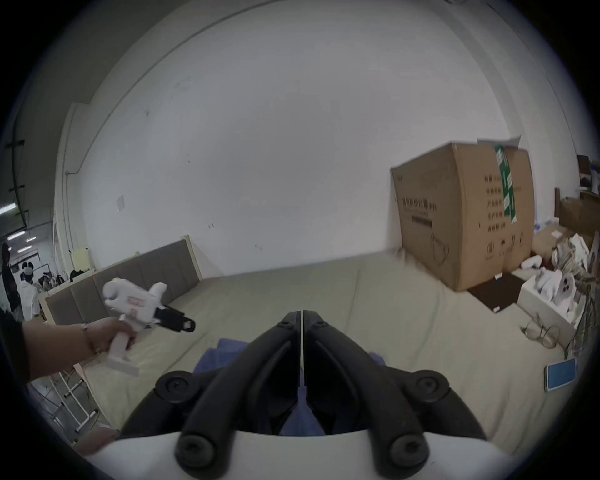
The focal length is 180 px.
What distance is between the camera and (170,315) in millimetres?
303

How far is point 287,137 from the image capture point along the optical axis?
38.47 inches

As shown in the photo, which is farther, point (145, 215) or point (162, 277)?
point (145, 215)

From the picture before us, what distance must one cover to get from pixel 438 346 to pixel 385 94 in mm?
1332

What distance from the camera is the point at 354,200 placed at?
100.7 cm

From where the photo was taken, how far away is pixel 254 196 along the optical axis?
43.06 inches

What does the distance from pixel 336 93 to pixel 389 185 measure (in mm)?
683

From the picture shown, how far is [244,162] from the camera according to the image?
1.05m

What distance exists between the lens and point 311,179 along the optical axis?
1018mm

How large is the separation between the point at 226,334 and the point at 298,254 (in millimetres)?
688

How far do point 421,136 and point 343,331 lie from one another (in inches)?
47.22

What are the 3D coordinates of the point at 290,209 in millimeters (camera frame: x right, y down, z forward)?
(-58, -188, 1077)

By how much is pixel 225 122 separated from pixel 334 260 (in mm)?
1209

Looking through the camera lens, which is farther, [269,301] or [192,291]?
[192,291]

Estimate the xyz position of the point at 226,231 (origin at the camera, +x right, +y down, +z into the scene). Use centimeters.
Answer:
(-52.0, -6.4, 117.9)

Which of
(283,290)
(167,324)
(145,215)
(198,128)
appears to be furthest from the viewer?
(145,215)

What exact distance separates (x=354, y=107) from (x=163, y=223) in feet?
5.66

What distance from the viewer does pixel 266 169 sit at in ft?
3.42

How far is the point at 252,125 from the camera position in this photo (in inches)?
38.91

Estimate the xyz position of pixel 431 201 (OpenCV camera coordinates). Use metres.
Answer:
(0.514, -0.150, 0.561)

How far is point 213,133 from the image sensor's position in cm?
103.2

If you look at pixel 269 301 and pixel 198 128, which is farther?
pixel 198 128

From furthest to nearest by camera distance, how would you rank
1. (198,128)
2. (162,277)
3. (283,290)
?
(198,128) > (162,277) > (283,290)
